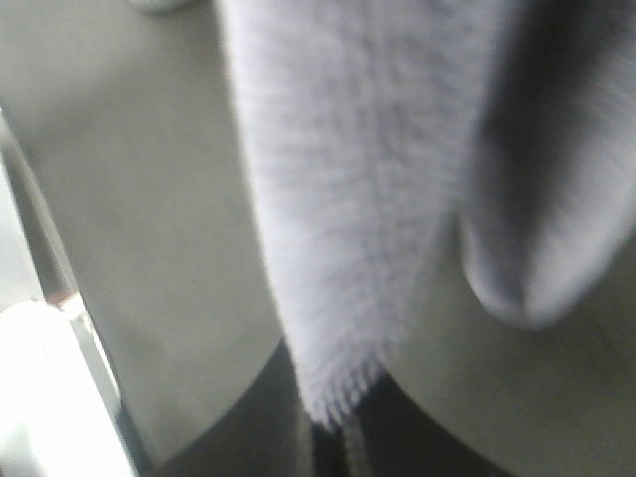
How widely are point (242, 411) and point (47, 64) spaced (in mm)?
468

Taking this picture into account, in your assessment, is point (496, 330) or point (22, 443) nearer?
point (496, 330)

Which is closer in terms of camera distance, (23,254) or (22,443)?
(22,443)

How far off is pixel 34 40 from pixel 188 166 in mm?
217

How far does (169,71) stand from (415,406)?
1.307 ft

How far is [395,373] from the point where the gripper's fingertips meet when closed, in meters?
0.203

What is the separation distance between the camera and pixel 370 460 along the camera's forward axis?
6.3 centimetres

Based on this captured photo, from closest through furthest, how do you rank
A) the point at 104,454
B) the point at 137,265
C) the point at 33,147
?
the point at 104,454
the point at 137,265
the point at 33,147

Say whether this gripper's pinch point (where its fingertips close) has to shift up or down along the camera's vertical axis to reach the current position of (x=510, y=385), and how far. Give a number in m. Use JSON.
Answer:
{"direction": "down", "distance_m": 0.065}

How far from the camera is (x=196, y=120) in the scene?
39.6 cm

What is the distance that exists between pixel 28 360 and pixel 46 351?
0.015 m

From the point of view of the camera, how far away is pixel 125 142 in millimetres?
402

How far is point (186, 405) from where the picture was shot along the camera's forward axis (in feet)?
1.062

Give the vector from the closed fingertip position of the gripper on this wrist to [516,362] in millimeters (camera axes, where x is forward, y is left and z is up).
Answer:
(176, -117, -52)

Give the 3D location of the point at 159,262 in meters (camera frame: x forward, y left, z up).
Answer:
(0.361, 0.115, -0.030)

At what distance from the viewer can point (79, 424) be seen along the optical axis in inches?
13.15

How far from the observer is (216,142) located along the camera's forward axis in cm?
38.6

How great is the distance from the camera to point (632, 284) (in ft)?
0.979

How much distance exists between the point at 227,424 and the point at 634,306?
0.299 metres

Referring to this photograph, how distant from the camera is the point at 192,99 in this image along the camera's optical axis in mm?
404

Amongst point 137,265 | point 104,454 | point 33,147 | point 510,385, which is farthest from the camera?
point 33,147

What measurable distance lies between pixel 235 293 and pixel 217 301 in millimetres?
13

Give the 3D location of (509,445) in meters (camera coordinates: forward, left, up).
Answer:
(0.284, -0.108, -0.127)

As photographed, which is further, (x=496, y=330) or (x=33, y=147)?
(x=33, y=147)

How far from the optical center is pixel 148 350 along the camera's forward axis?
0.341 m

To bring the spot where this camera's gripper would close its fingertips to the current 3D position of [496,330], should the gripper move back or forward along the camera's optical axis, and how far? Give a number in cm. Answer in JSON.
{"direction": "forward", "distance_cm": 18.4}

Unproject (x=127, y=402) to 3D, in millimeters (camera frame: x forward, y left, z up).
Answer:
(338, 128, -122)
